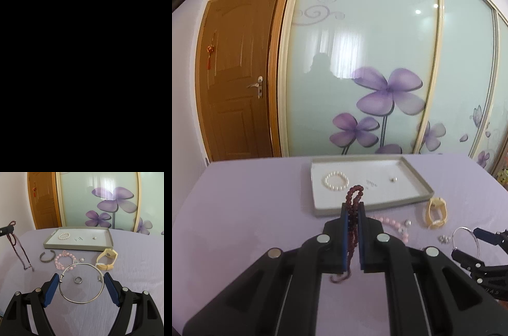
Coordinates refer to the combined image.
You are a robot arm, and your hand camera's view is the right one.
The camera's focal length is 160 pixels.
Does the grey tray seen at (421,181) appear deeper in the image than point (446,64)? No.
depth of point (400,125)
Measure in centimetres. The camera is 87.2 cm from point (400,125).
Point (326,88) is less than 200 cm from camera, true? Yes.
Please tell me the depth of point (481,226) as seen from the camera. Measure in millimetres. 275 mm, roughly.
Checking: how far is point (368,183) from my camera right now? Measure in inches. Roughly 16.3 in.
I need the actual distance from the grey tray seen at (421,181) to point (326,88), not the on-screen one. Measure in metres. 0.589 m
